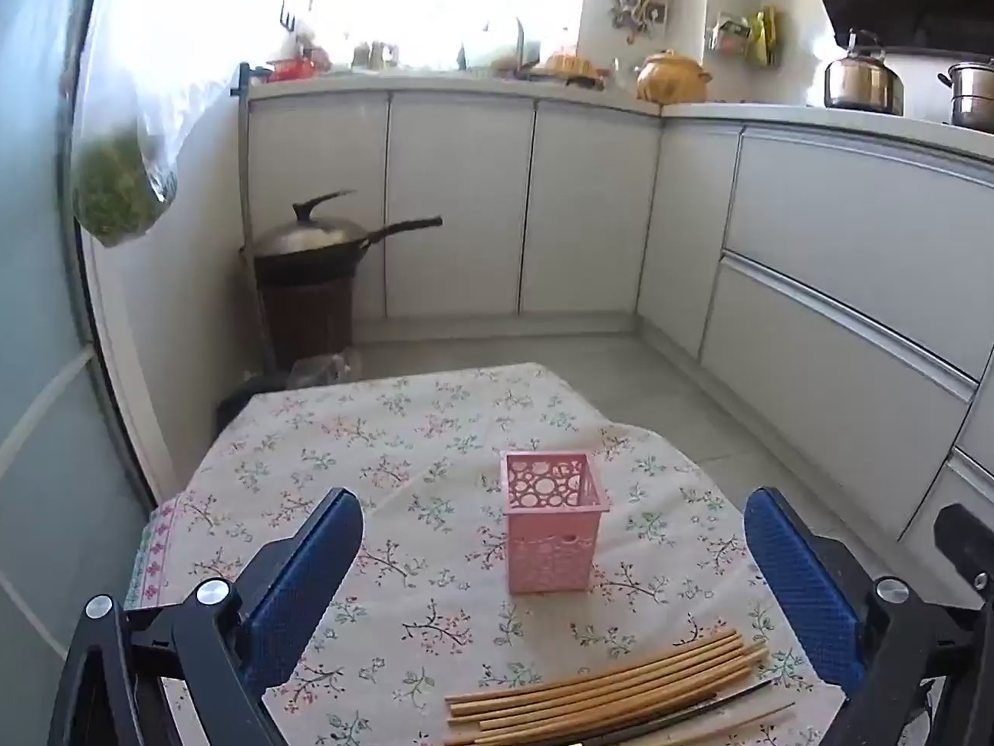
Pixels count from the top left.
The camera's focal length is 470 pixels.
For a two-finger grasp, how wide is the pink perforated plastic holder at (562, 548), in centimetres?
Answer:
Around 6.8 centimetres.
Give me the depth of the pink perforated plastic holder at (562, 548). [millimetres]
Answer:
Around 348 millimetres.
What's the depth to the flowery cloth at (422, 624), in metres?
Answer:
Around 0.325 metres.
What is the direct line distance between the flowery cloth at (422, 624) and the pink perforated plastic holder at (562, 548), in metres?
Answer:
Around 0.131 metres.
